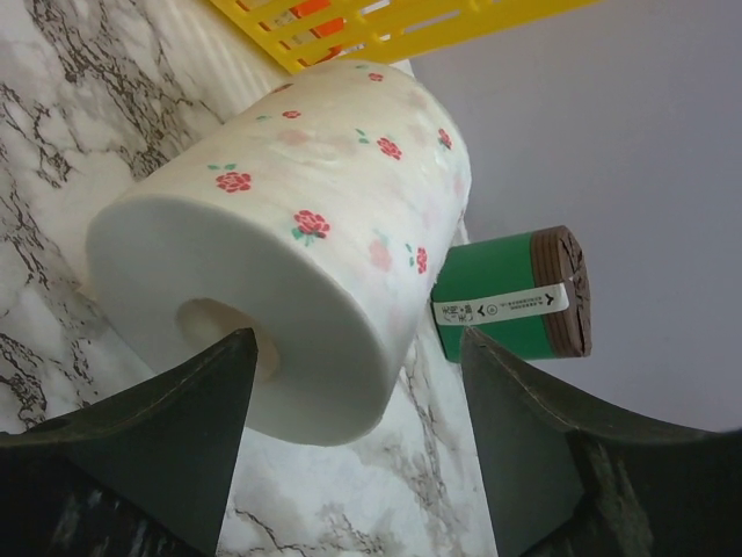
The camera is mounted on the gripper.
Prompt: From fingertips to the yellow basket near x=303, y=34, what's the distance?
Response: 6.7 inches

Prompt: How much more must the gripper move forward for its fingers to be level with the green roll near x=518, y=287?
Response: 5.4 inches

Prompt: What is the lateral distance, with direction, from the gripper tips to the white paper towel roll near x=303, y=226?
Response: left: 0.4 inches

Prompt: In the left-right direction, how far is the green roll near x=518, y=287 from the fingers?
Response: right: 4.6 inches

